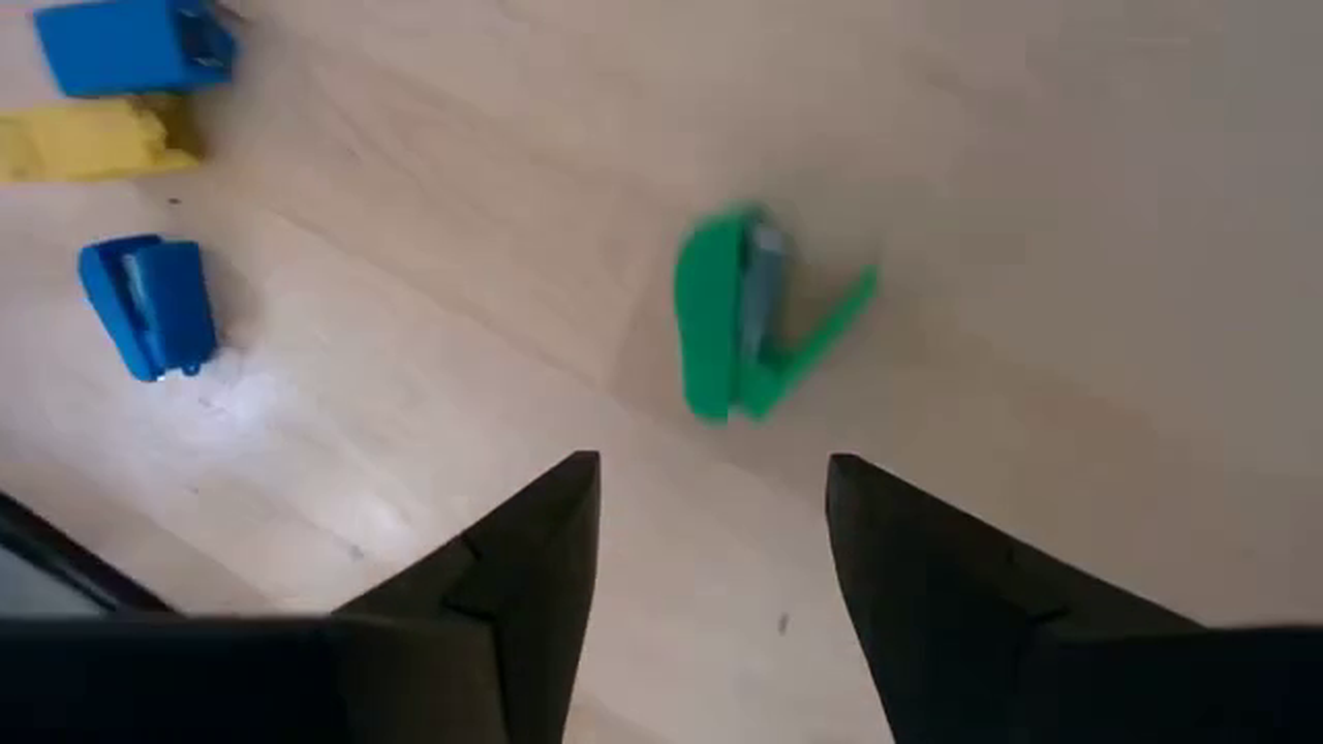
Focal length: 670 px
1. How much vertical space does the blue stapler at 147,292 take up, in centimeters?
2.3
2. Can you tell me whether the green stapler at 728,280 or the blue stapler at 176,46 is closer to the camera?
green stapler
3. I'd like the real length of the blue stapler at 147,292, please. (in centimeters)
3.7
